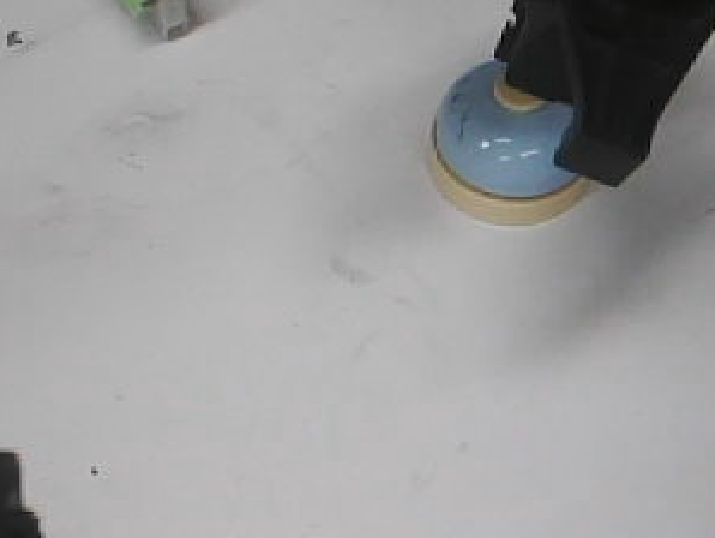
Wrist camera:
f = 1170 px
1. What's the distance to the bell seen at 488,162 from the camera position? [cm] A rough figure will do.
42
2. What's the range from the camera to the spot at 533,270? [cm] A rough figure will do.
43
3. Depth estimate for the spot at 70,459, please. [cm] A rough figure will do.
39
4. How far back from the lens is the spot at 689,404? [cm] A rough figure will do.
40
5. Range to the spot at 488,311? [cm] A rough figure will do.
42
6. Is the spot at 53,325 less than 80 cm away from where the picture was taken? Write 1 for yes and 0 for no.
1
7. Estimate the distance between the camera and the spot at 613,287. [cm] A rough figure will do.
42
